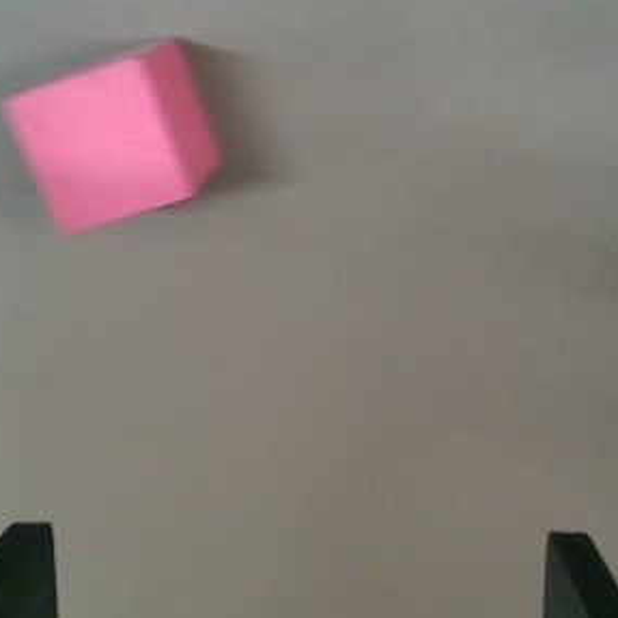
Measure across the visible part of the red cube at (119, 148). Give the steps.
True size ≈ 6.0 cm
Edge pixels: (89, 68), (142, 211)
Apparent size = sqrt((142 - 89)^2 + (211 - 68)^2) = 153 px
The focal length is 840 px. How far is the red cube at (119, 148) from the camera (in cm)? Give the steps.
Distance = focal length * true size / apparent size = 840 * 6.0 / 153 = 32.9 cm
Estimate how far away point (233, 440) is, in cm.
45.1
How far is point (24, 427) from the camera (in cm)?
45.6
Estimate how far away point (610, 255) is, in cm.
40.0
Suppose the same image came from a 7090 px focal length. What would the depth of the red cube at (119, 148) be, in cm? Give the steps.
Distance = focal length * true size / apparent size = 7090 * 6.0 / 153 = 278.0 cm
